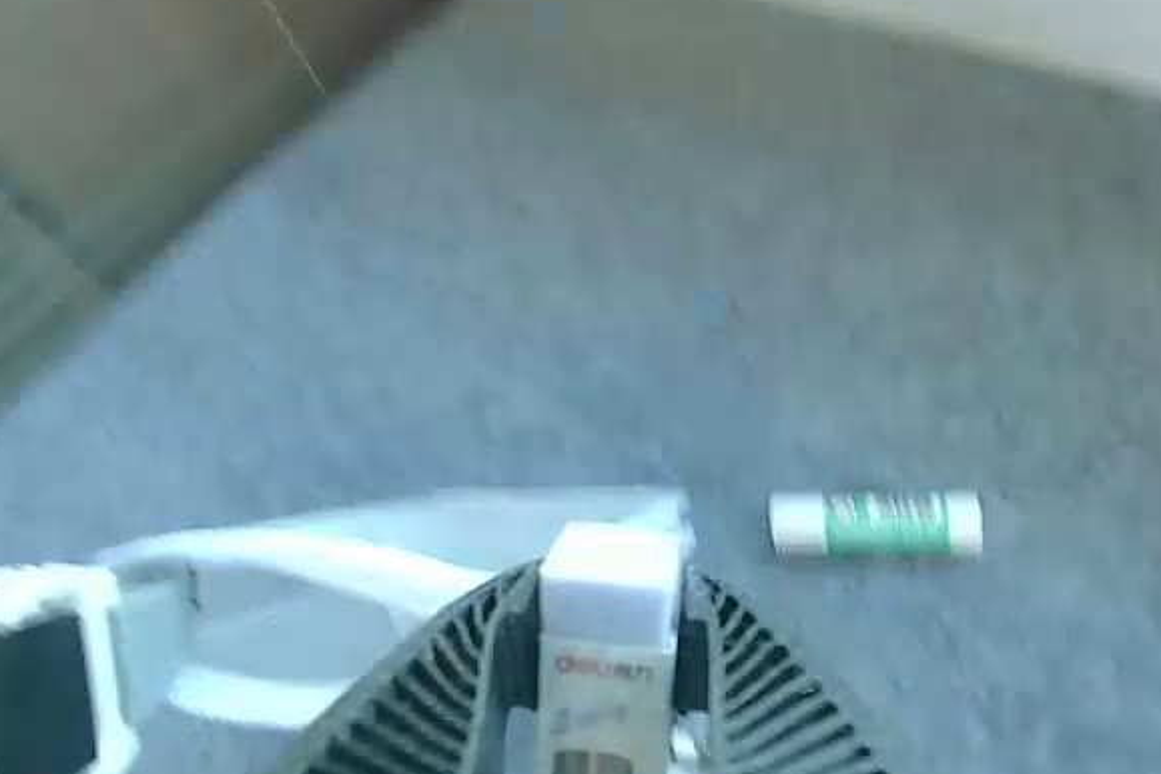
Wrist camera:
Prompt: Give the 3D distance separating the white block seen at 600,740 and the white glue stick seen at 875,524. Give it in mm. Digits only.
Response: 256

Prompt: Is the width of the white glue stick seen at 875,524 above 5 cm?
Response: No

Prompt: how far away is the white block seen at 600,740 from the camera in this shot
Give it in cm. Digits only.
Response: 12.0

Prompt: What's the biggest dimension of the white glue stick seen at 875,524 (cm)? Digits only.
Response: 8.2

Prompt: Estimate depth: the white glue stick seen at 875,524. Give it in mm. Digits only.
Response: 358

